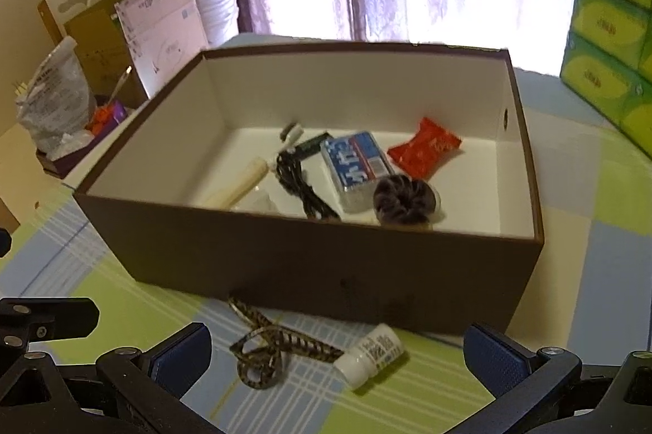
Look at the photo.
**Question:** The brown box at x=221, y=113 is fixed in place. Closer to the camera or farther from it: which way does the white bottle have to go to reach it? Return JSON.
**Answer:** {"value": "farther"}

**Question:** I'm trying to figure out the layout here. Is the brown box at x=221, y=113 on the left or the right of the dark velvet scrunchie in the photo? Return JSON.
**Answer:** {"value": "left"}

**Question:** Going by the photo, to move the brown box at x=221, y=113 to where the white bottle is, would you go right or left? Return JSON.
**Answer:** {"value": "right"}

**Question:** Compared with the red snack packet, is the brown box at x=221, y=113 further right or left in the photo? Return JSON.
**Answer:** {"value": "left"}

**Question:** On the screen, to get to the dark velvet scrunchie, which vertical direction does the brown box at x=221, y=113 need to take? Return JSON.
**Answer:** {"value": "down"}

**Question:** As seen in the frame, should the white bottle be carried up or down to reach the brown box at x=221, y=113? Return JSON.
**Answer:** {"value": "up"}

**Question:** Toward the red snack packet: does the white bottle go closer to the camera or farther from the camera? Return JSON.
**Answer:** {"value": "farther"}

